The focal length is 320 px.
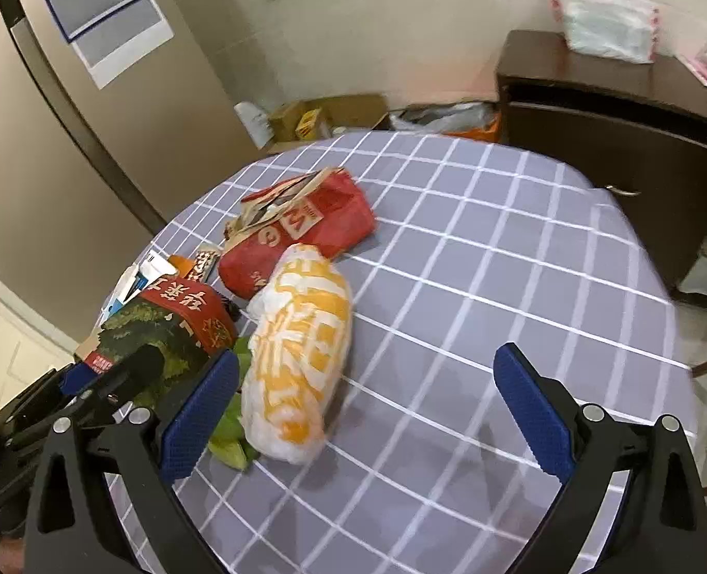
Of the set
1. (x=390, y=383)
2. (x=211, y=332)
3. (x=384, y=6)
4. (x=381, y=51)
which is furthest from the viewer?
(x=381, y=51)

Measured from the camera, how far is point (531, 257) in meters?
0.180

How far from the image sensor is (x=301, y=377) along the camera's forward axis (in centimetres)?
13.8

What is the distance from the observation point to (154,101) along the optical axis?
667 millimetres

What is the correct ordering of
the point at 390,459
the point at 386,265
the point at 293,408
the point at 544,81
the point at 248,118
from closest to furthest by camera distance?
the point at 293,408 → the point at 390,459 → the point at 386,265 → the point at 544,81 → the point at 248,118

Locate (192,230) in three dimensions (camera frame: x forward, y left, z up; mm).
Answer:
(332, 187, 61)

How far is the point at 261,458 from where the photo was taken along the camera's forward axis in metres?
0.168

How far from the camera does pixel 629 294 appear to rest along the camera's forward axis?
0.140 meters

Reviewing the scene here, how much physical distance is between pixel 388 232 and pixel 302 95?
4.290 ft

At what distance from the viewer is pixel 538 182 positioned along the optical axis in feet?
0.681

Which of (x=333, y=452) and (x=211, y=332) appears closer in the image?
(x=333, y=452)

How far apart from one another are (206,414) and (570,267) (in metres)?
0.203

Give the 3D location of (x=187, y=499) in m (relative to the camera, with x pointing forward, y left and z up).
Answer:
(0.162, 0.115, -0.150)

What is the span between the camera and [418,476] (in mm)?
138

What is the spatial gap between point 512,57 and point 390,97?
65.0 cm

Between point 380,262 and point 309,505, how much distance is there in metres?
0.163

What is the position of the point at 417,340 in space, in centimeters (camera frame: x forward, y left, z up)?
(18.0, -3.7, -3.1)

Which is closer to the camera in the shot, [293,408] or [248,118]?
[293,408]

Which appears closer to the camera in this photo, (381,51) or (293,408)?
(293,408)

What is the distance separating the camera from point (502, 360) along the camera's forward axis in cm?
10.5

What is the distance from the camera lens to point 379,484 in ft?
0.465

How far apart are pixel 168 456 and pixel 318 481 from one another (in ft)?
0.380

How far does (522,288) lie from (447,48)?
0.978 metres
